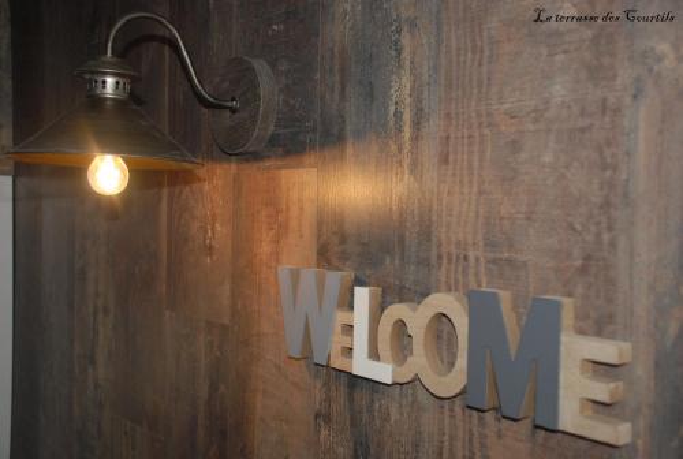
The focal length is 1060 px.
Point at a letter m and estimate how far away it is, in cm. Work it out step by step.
Position in the image: (515, 357)
Endpoints: (502, 291), (536, 424)
Size in pixels = √((536 - 502)² + (424 - 291)²) = 137 px
Actual size ≈ 13.7 cm
Depth = focal length × actual size / size in pixels = 1060 × 13.7 / 137 = 106.0 cm
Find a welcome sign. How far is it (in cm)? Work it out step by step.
Position in the image: (482, 349)
Endpoints: (280, 299), (622, 390)
Size in pixels = √((622 - 280)² + (390 - 299)²) = 354 px
Actual size ≈ 36.3 cm
Depth = focal length × actual size / size in pixels = 1060 × 36.3 / 354 = 108.7 cm
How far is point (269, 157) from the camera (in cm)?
140.8
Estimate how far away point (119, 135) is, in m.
1.204
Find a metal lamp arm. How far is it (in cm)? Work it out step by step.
Position in the image: (183, 56)
Endpoints: (123, 17), (237, 108)
Size in pixels = √((237 - 123)² + (108 - 17)²) = 146 px
Actual size ≈ 19.2 cm
Depth = focal length × actual size / size in pixels = 1060 × 19.2 / 146 = 139.4 cm
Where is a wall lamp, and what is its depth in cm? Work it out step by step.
Position in the image: (135, 133)
Endpoints: (7, 155), (275, 92)
Size in pixels = √((275 - 7)² + (155 - 92)²) = 275 px
Actual size ≈ 32.1 cm
Depth = focal length × actual size / size in pixels = 1060 × 32.1 / 275 = 123.7 cm
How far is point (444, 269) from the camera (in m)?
1.156
